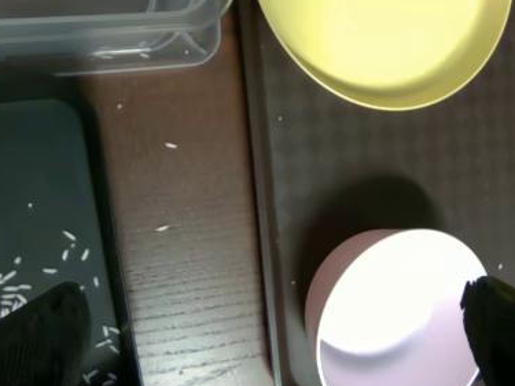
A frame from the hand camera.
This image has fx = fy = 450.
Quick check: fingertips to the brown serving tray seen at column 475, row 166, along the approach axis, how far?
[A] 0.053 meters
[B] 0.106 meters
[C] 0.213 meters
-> [C]
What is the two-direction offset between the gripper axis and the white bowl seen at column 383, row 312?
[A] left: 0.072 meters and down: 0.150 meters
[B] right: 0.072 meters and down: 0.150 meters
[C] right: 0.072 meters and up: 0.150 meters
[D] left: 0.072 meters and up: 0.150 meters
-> [B]
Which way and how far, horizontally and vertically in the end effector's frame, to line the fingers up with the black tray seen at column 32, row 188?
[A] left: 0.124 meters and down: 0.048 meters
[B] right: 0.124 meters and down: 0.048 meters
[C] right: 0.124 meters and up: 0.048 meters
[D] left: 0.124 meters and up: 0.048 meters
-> [A]
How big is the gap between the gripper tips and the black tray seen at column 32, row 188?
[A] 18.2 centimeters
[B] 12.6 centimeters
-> [A]
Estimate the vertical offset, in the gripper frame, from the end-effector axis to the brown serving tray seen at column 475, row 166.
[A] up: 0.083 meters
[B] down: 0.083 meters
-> [B]
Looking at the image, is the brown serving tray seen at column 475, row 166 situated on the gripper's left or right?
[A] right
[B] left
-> [A]
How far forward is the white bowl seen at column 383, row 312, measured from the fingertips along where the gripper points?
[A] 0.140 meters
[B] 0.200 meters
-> [A]
